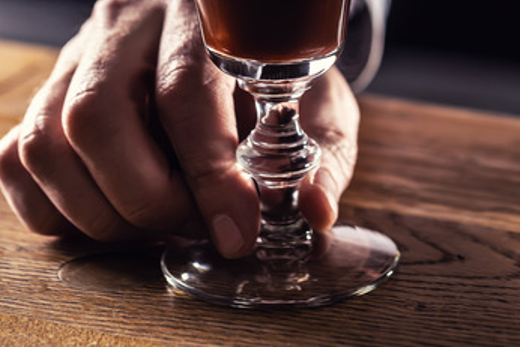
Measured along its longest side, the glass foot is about 2.6 inches.
